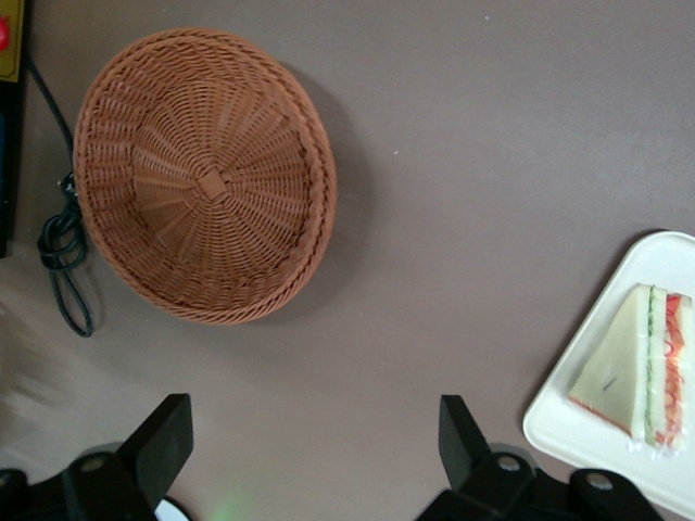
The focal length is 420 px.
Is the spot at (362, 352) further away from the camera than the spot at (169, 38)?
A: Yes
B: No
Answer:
A
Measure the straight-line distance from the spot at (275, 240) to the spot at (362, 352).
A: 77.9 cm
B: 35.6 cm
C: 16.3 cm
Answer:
C
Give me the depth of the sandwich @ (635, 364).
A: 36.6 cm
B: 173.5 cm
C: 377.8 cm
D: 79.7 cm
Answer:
A
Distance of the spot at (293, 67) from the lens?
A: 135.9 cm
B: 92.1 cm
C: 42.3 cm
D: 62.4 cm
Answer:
C
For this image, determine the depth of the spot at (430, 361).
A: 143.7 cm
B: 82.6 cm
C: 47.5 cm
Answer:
C
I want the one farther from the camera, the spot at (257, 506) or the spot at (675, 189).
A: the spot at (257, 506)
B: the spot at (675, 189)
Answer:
A
